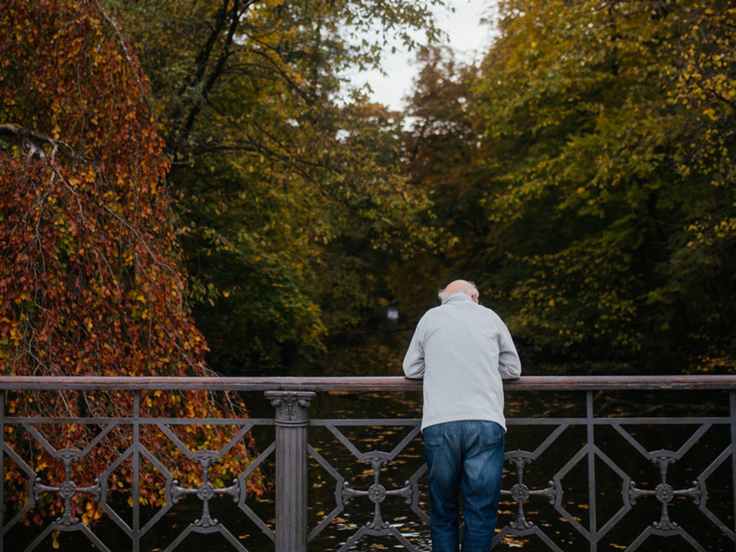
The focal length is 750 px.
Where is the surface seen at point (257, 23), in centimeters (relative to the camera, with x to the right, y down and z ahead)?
(-199, -453, 1335)

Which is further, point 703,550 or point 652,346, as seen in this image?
point 652,346

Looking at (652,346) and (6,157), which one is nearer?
(6,157)

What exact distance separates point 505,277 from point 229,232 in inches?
466

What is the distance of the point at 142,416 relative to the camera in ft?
19.0

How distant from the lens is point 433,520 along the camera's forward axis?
11.8 feet

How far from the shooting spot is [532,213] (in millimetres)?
22814

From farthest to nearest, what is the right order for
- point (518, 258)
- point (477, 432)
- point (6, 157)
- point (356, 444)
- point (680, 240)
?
point (518, 258), point (680, 240), point (356, 444), point (6, 157), point (477, 432)

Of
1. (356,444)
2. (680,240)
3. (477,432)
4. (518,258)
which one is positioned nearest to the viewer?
(477,432)

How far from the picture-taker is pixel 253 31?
13.5m

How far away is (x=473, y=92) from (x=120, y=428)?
2177 centimetres

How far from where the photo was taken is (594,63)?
1601cm

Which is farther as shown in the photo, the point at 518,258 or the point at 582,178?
the point at 518,258

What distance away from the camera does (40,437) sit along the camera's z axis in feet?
12.3

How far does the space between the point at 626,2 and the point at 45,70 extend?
11781 millimetres

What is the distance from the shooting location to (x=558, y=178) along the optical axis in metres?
18.6

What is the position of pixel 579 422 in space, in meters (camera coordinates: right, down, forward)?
(1.07, 0.74, 3.85)

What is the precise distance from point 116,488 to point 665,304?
16.1 meters

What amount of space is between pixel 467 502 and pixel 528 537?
6199 mm

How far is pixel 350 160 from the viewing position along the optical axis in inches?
482

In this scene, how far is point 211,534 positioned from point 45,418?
6.22 metres

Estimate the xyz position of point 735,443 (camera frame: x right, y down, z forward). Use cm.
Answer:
(181, 82, 375)

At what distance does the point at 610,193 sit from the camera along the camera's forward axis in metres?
19.2
